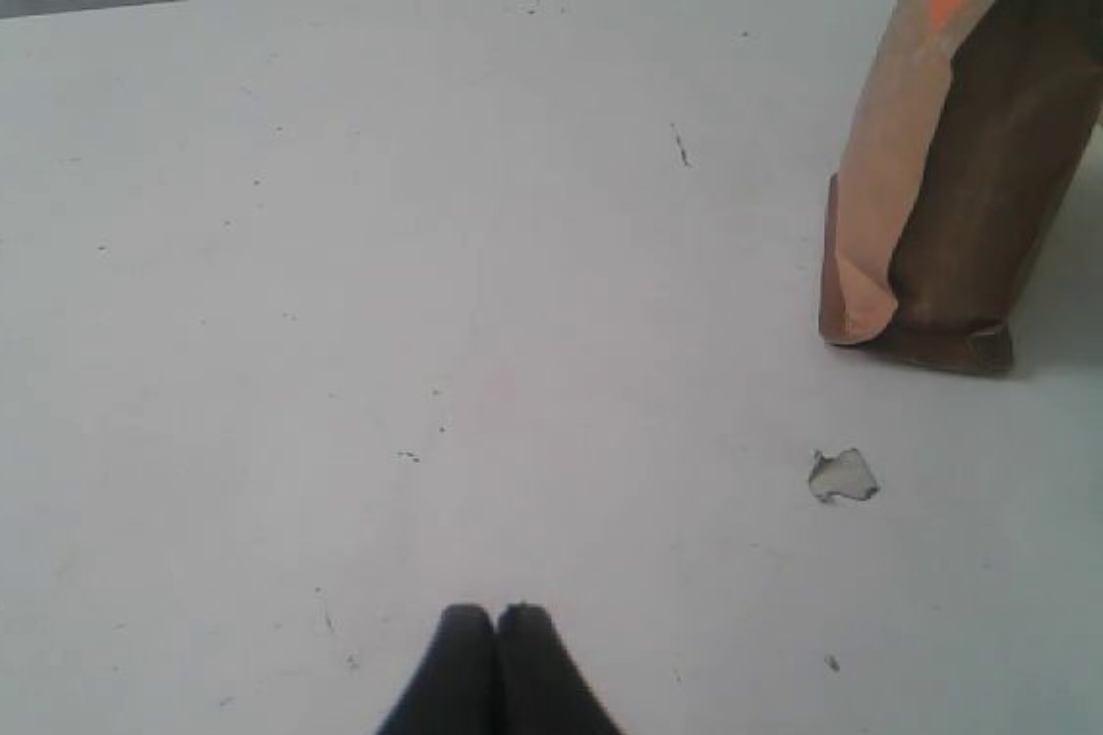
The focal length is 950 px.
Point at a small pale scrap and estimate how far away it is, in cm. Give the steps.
Location: (842, 474)
Edges: (809, 477), (873, 474)
Span in the image = √((873 - 809)² + (477 - 474)²) = 64 px
Physical span ≈ 1.9 cm
Depth = focal length · physical span / span in the image = 950 · 1.9 / 64 = 28.2 cm
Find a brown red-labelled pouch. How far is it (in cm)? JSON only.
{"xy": [980, 101], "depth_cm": 26.6}
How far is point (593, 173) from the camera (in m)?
0.438
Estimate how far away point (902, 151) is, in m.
0.283
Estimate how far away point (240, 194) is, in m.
0.447
